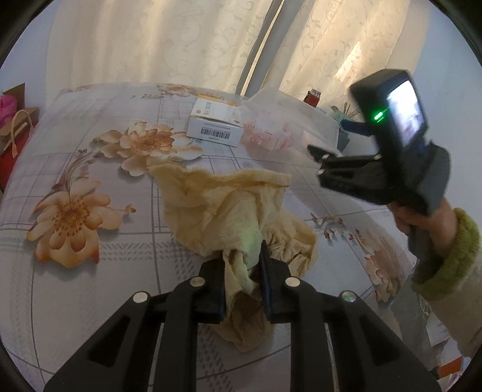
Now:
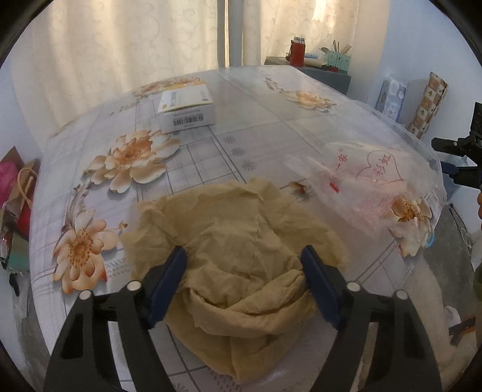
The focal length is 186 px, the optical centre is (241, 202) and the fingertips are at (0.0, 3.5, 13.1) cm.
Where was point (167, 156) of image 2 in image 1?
[188, 160]
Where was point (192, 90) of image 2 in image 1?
[225, 107]
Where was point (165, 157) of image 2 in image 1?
[186, 159]
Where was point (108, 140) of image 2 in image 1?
[126, 120]
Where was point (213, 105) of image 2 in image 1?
[242, 129]
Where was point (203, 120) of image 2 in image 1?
[227, 139]
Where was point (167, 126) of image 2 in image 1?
[194, 131]
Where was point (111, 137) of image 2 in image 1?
[130, 118]
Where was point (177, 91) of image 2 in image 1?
[212, 102]
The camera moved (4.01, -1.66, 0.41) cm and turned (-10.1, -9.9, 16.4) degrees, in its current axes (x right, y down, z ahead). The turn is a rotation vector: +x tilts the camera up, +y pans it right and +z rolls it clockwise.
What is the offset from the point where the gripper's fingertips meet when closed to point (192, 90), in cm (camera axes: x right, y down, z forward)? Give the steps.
In image 1: (225, 107)
Lens distortion: too large to triangulate
Depth ≈ 23.0 cm
Right of the camera ≈ -7.2 cm
Down from the camera ≈ -16.6 cm
Offset = (right, down, depth) - fingertips = (-7.2, -16.6, 23.0) - (0.0, 3.5, 13.1) = (-7.2, -20.1, 9.9) cm
Between the fingers? no
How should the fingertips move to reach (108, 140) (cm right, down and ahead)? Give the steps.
In image 1: (126, 120)
Lens distortion: too large to triangulate
Depth ≈ 21.7 cm
Right of the camera ≈ -20.1 cm
Down from the camera ≈ -9.5 cm
Offset = (right, down, depth) - fingertips = (-20.1, -9.5, 21.7) - (0.0, 3.5, 13.1) = (-20.1, -13.0, 8.6) cm
Between the fingers? no
